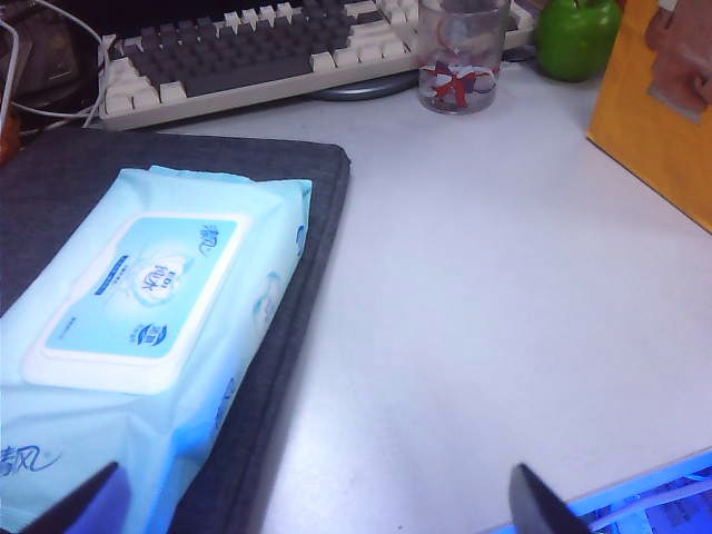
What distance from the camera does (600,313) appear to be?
29.9 cm

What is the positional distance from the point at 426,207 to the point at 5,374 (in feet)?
0.901

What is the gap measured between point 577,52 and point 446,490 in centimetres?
42.2

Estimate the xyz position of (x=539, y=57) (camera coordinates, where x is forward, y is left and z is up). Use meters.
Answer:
(0.517, -0.177, 0.215)

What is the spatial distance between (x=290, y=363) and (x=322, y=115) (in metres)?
0.296

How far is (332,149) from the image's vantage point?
0.404 metres

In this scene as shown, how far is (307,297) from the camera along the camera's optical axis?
0.299 metres

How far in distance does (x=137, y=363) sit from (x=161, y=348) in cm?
1.1

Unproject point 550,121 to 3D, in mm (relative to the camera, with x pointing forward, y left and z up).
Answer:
(455, -166, 132)

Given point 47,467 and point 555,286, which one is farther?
point 555,286

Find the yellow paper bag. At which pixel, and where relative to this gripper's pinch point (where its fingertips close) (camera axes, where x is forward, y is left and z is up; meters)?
(656,100), offset (0.257, -0.211, 0.154)

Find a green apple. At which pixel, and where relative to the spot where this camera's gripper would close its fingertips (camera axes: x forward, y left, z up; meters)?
[577,33], offset (0.372, -0.205, 0.254)

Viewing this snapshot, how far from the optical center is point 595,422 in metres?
0.251

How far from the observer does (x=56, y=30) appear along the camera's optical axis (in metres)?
0.466

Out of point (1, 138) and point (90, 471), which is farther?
point (1, 138)

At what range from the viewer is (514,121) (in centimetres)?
45.9

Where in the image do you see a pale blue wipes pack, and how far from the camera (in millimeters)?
(146, 335), 219 millimeters

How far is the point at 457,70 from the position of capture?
1.468ft

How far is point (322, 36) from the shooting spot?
1.663 feet

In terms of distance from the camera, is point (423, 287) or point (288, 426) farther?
point (423, 287)
